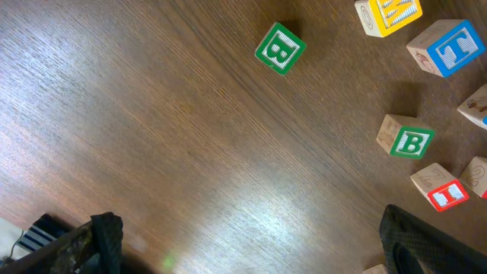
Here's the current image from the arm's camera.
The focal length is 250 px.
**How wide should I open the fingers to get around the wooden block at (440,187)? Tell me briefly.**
The real-world width of the wooden block at (440,187) is close to 31 millimetres.

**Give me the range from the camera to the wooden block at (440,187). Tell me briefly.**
The distance between the lens and the wooden block at (440,187) is 235 millimetres.

